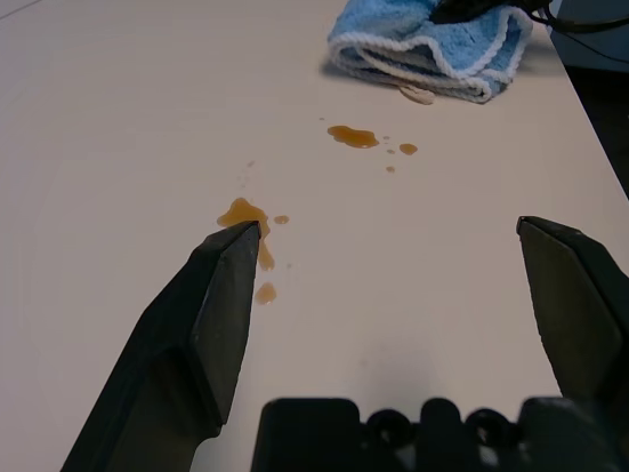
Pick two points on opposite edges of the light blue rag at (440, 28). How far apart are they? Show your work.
True size ≈ 17.7 cm
Endpoints: (344, 9), (524, 45)
Size in the image = sqrt((524 - 344)^2 + (45 - 9)^2) = 184 px
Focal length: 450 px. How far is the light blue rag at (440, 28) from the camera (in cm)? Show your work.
Depth = focal length * true size / size in the image = 450 * 17.7 / 184 = 43.3 cm
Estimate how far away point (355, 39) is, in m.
0.401
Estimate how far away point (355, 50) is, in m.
0.426
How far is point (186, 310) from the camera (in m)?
0.084
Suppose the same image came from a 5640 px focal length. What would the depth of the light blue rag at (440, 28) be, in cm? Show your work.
Depth = focal length * true size / size in the image = 5640 * 17.7 / 184 = 542.5 cm
